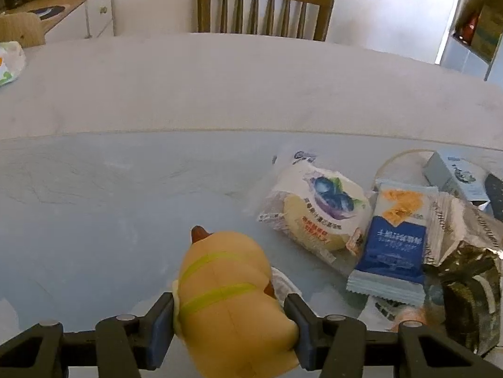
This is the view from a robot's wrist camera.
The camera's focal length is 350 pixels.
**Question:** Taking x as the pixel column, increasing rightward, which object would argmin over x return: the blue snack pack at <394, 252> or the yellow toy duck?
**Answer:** The yellow toy duck.

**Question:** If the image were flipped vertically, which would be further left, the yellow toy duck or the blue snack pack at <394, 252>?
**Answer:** The yellow toy duck.

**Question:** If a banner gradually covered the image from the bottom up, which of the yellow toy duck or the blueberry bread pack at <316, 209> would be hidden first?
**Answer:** The yellow toy duck.

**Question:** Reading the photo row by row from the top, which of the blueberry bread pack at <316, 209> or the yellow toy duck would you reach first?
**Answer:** The blueberry bread pack.

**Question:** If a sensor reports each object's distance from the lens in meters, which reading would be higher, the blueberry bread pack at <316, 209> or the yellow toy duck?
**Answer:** The blueberry bread pack.

